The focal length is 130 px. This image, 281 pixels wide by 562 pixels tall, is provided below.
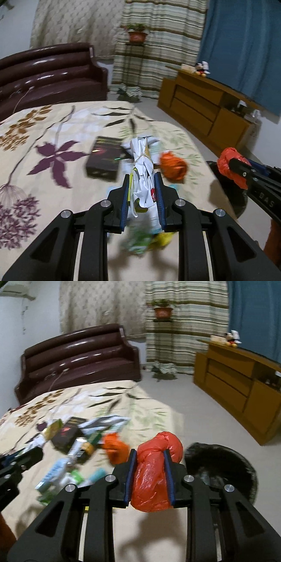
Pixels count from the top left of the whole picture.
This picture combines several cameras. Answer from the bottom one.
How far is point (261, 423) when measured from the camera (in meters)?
0.779

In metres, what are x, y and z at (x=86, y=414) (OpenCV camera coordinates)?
(-0.143, -0.019, 0.336)

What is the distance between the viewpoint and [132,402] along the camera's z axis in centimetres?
36.7

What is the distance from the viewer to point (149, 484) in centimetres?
8.5

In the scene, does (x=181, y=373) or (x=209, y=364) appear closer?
(x=209, y=364)

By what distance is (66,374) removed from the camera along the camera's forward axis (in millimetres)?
1606

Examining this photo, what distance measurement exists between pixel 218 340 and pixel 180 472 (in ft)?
5.533

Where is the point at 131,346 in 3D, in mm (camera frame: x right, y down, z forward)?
(-156, -1105, 1753)

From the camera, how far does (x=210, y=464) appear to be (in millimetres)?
355

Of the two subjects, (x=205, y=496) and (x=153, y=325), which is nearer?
(x=205, y=496)

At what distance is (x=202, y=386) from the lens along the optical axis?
1.599 meters

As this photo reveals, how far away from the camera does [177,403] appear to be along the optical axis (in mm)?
1436

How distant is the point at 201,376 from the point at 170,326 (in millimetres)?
920

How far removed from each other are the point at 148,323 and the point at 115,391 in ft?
6.970

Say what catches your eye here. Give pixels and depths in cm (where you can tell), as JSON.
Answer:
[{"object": "orange crumpled bag", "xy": [116, 449], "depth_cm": 19.6}, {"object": "blue curtain", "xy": [275, 324]}, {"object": "brown leather sofa", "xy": [79, 357], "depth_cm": 178.5}, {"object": "red plastic bag", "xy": [152, 476], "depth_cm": 9.0}, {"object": "potted plant", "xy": [161, 309], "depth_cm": 130.5}, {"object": "wooden cabinet", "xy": [243, 389], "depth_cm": 92.6}]

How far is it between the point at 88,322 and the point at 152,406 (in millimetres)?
2373

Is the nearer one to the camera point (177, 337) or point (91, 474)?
point (91, 474)

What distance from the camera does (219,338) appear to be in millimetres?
1126
